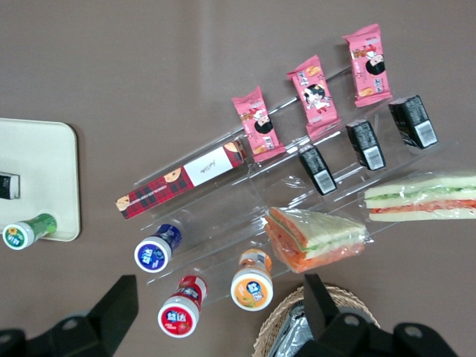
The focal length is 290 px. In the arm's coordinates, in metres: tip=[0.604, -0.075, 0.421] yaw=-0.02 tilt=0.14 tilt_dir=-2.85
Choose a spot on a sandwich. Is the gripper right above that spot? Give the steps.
Sandwich: pixel (423, 196)
Spot straight below the gripper: (265, 169)
Gap right in the image ≈ 0.202 m
Gap up in the image ≈ -0.005 m
Image right, in the arm's axes = (cos(yaw), sin(yaw)) = (cos(-0.02), sin(-0.02)) = (1.000, -0.020)
Image up, in the arm's axes = (-sin(yaw), cos(yaw)) = (0.020, 1.000)
Move = gap right × image right + gap up × image up = 0.202 × (1.000, -0.020) + (-0.005) × (0.020, 1.000) = (0.202, -0.009) m
Target = tip + move = (0.604, -0.075) + (0.202, -0.009) = (0.806, -0.084) m
Distance to move = √(0.202² + (-0.009)²) = 0.202 m
Lined up (within 0.02 m)? 0.202 ≥ 0.02, so no
